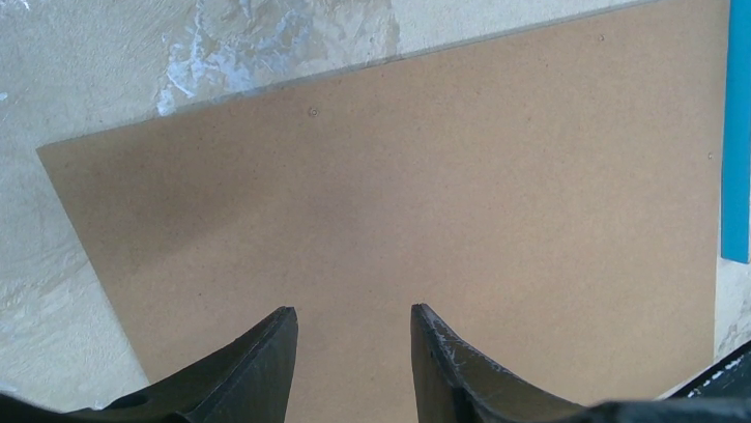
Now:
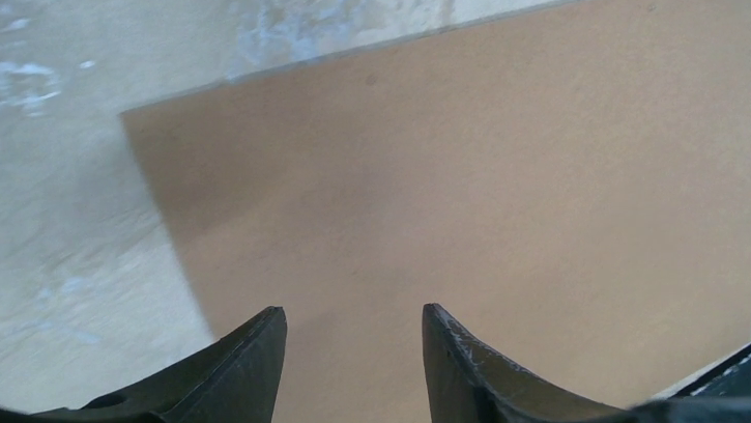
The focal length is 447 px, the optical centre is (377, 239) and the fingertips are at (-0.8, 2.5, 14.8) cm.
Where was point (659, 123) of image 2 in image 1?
[613, 152]
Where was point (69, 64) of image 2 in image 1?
out of view
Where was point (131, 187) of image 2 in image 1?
[54, 224]
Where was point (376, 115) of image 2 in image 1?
[320, 147]
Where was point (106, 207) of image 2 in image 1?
[26, 246]
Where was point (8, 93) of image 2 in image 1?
out of view
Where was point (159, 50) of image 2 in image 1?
[83, 81]
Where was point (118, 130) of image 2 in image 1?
[38, 165]
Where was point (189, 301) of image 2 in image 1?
[121, 342]
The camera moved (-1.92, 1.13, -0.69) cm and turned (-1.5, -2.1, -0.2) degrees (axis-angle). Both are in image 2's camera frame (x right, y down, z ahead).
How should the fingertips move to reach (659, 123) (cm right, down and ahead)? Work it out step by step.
Match in image 1: (613, 152)
Lens distortion: small
With the camera's turn undone = (613, 152) rotated by (1.5, 2.1, 0.2) degrees = (636, 139)
Parallax in x = 636 - 659 = -23 px
Pixels from centre = 636 - 377 = 259 px
Depth = (focal length * move right - pixels from centre * move ahead) / parallax = (447 * (-1.92) - 259 * (-0.69)) / (-23) = (-858.24 - (-178.71)) / (-23) = -679.53 / (-23) = 29.5 cm
Right of the camera: about 18.9 cm
Down from the camera: about -7.7 cm
Offset = (right, down, depth) - fingertips = (18.9, -7.7, 29.5) - (-0.8, 2.5, 14.8) = (19.7, -10.2, 14.7) cm
Is that point where the fingertips would close? no
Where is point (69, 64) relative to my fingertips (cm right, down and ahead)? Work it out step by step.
Match in image 1: out of view, so can't triangulate
Estimated depth: about 17.6 cm
Right of the camera: about -12.3 cm
Down from the camera: about -7.0 cm
Offset = (right, down, depth) - fingertips = (-12.3, -7.0, 17.6) - (-0.8, 2.5, 14.8) = (-11.5, -9.5, 2.8) cm
Is that point where the fingertips would close? no
